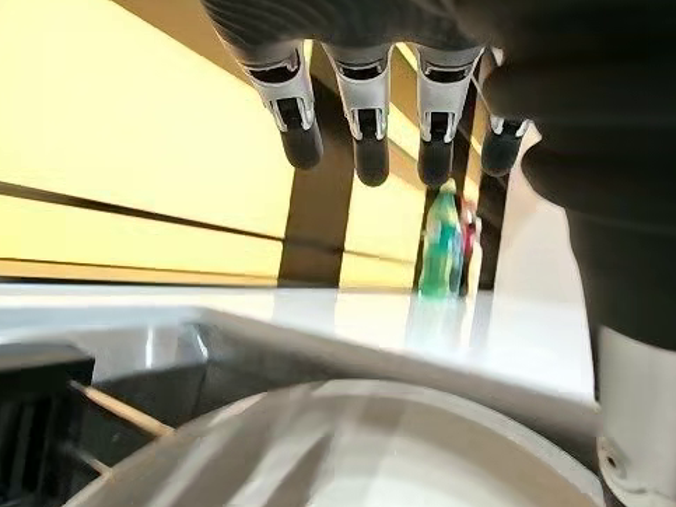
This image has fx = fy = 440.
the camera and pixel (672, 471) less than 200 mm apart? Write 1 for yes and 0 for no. 1
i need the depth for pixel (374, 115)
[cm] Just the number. 17.0
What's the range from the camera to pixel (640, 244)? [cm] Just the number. 5.7
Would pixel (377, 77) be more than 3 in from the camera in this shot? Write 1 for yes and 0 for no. 1
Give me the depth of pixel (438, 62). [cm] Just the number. 13.4
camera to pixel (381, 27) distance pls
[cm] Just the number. 8.2
